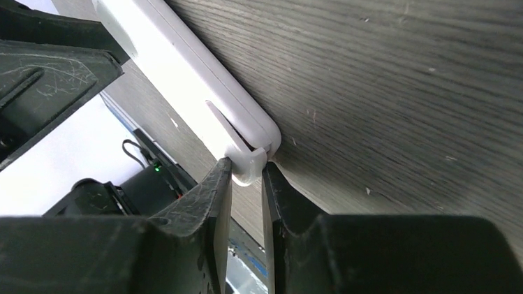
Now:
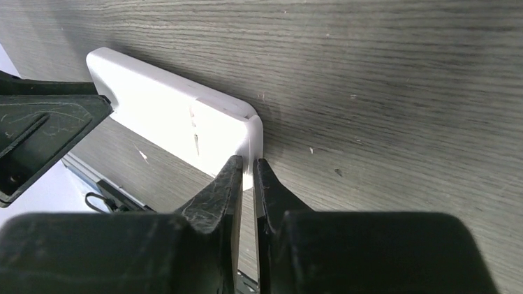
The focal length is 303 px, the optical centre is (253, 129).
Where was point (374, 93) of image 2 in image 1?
[488, 166]
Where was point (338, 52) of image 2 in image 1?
[442, 97]
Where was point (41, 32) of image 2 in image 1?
out of view
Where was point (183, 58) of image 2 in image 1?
[216, 42]
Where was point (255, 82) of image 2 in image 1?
[305, 95]
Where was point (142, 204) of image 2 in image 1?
[174, 162]
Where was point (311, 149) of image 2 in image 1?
[367, 190]
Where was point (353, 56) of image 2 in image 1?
[468, 111]
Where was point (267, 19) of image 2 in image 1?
[336, 24]
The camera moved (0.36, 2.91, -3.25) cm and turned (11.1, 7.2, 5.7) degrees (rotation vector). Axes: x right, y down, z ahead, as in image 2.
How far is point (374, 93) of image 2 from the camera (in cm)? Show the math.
In image 1: (488, 166)
Lens distortion: small
Corrected for the turn = (488, 166) rotated by (-11.1, -7.2, -5.7) degrees = (444, 201)
Shift in y = 201 - 93 = 108 px
Pixels from centre = 201 - 129 = 72 px
Depth = (focal length · move down - pixels from centre · move ahead) / shift = (303 · 2.91 - 72 · (-3.25)) / 108 = (881.73 - (-234)) / 108 = 1115.73 / 108 = 10.3 cm
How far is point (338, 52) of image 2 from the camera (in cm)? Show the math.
In image 1: (442, 97)
Lens distortion: small
Corrected for the turn = (442, 97) rotated by (-11.1, -7.2, -5.7) degrees = (391, 141)
Shift in y = 141 - 52 = 89 px
Pixels from centre = 141 - 129 = 12 px
Depth = (focal length · move down - pixels from centre · move ahead) / shift = (303 · 2.91 - 12 · (-3.25)) / 89 = (881.73 - (-39)) / 89 = 920.73 / 89 = 10.3 cm
